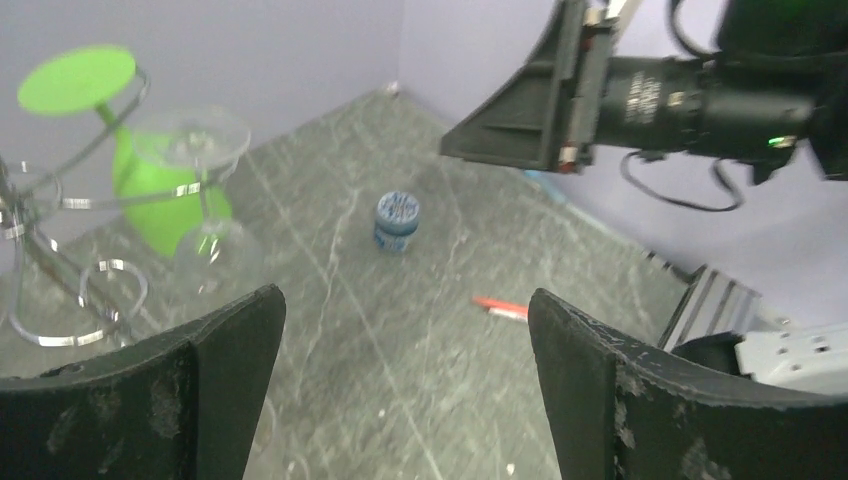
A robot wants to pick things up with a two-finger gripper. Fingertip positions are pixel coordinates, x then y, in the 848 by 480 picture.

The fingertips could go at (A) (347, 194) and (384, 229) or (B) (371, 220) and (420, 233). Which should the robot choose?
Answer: B

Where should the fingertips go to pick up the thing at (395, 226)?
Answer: [[369, 218], [424, 225]]

